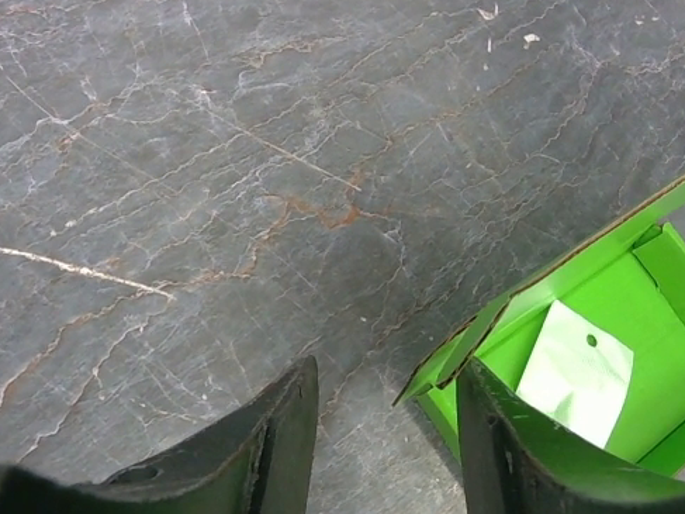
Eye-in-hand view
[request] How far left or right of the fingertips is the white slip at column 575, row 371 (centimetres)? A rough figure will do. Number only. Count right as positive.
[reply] +8
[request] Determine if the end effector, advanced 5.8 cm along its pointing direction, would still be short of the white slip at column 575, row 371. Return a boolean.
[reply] False
